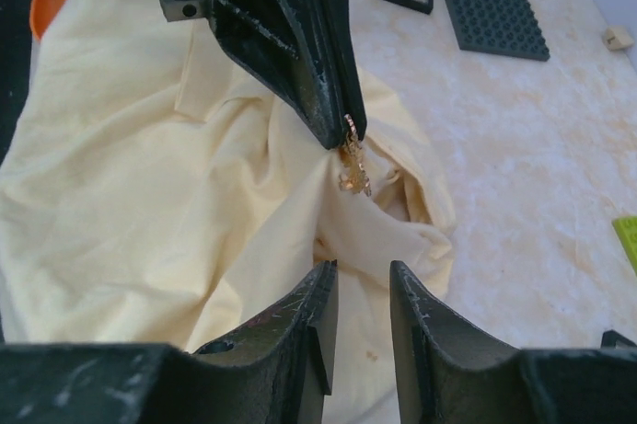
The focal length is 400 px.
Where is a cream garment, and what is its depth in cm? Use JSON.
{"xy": [120, 198], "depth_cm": 29.0}
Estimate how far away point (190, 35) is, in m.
0.321
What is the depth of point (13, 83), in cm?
31.8
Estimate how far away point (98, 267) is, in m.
0.266
